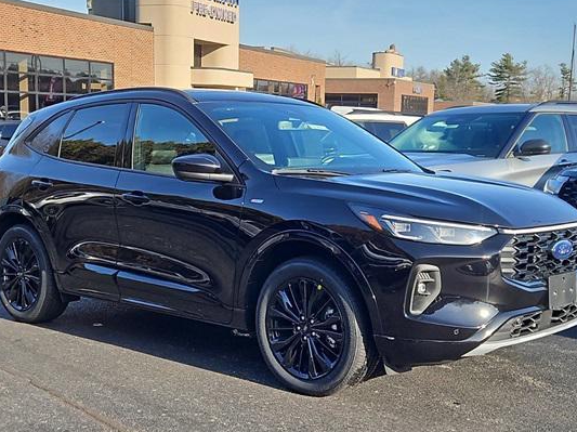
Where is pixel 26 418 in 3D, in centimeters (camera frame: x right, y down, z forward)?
(-141, 109, 395)

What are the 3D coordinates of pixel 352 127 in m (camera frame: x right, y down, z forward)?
(0.50, -0.69, 5.76)

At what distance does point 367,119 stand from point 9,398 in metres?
12.0

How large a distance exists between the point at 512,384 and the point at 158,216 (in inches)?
98.8

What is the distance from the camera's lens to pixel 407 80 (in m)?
71.2

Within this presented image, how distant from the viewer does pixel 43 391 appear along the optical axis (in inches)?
171

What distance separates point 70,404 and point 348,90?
214ft

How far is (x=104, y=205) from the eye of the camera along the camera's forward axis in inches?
209

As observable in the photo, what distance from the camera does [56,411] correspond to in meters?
4.03

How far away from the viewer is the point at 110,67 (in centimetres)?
3325

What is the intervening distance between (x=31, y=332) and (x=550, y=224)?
12.7 feet

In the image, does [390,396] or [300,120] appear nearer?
[390,396]

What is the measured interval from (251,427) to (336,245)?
1.09 m

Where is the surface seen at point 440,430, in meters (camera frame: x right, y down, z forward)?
(0.78, 1.11, 3.79)

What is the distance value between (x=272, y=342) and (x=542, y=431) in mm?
1601

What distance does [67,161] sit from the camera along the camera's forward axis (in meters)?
5.77

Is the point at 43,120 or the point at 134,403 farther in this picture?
the point at 43,120

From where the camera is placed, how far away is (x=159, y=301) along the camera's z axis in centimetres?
501

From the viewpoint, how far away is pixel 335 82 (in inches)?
2696

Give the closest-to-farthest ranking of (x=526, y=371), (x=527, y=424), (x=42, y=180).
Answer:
(x=527, y=424)
(x=526, y=371)
(x=42, y=180)

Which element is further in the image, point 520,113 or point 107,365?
point 520,113

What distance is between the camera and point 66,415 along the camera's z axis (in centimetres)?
398

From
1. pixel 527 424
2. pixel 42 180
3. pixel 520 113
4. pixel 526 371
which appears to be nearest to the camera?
pixel 527 424
